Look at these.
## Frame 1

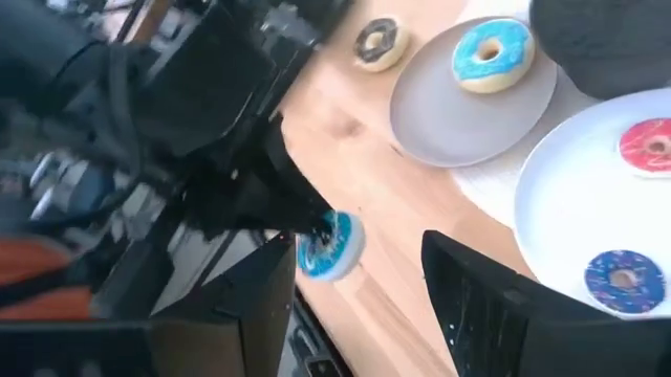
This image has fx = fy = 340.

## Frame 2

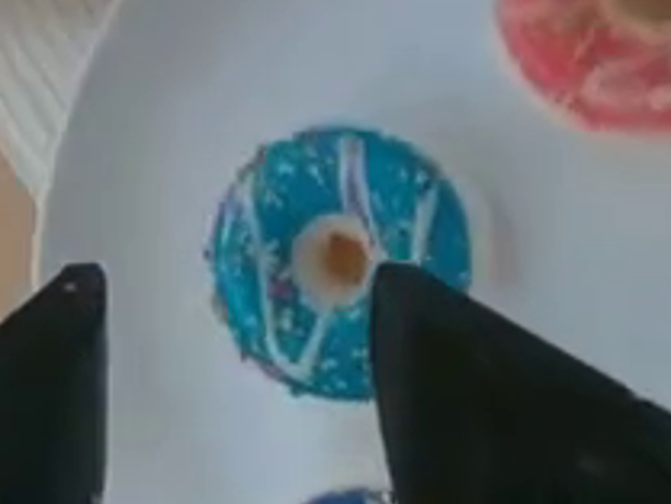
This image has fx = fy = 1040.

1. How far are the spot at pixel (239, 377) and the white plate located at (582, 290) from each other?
About 64 mm
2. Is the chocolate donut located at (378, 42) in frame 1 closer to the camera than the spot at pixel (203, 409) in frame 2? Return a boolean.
False
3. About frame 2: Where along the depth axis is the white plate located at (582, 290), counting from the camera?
About 182 mm
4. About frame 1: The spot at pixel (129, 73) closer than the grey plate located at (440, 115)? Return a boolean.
True
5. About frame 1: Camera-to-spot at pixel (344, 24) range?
About 589 mm
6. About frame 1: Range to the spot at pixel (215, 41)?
About 128 mm
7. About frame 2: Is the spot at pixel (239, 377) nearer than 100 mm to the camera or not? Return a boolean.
False
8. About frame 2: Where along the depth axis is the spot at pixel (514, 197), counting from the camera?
About 185 mm
